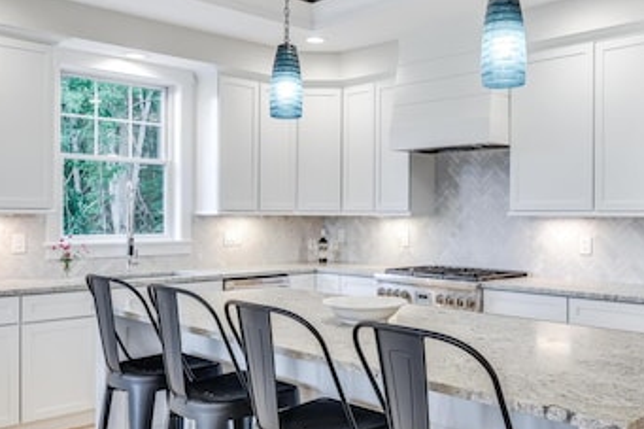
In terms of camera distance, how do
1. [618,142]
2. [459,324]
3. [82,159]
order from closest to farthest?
[459,324]
[618,142]
[82,159]

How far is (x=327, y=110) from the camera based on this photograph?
5.70 metres

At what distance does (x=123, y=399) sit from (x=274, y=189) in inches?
95.7

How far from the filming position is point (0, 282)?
4.42m

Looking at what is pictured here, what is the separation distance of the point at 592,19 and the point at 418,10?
3.40 feet

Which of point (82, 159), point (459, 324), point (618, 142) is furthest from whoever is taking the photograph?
point (82, 159)

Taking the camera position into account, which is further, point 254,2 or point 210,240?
point 210,240

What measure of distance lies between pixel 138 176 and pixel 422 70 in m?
2.17

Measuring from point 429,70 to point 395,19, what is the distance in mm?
447

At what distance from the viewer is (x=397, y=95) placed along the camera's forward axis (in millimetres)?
5082

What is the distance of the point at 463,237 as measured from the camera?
5.19 metres

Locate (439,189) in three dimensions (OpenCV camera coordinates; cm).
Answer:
(90, -19, 539)

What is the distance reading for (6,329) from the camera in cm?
408

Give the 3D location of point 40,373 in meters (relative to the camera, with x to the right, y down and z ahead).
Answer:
(-1.59, 0.90, 4.21)

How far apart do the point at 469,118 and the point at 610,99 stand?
0.91 meters

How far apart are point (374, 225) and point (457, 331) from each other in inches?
135

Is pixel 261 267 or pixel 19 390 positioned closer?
pixel 19 390

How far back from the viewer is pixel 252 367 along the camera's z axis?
2125mm

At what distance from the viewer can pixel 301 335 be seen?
2.41 metres

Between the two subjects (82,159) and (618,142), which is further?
(82,159)

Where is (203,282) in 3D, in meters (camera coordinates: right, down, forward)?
(-0.79, 0.46, 4.90)

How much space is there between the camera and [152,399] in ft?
9.58

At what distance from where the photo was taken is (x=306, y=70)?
562 centimetres
